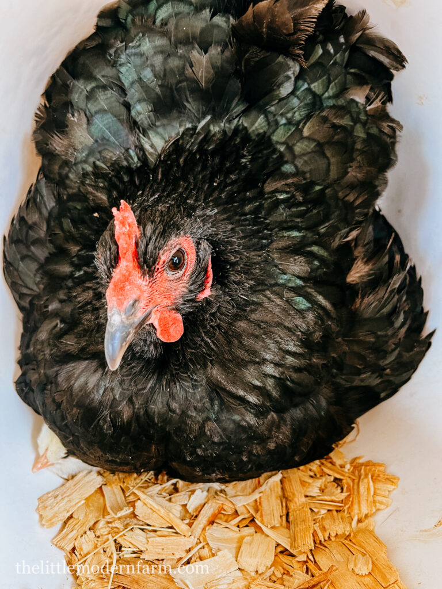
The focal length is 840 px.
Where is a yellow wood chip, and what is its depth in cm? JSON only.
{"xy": [67, 497], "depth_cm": 56.1}
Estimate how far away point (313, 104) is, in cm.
51.9
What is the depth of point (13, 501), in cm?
54.0
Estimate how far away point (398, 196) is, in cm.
61.9
